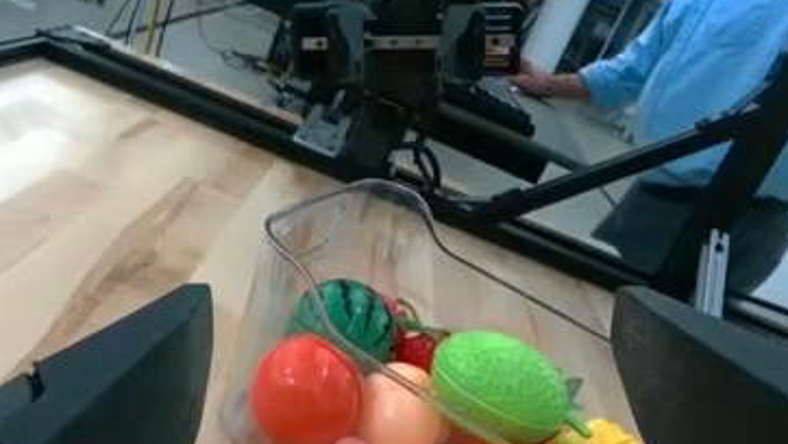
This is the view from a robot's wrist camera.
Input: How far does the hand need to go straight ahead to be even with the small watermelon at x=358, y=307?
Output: 19.8 cm
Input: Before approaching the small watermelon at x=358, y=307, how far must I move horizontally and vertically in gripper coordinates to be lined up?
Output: 0.8 cm left / 10.9 cm down
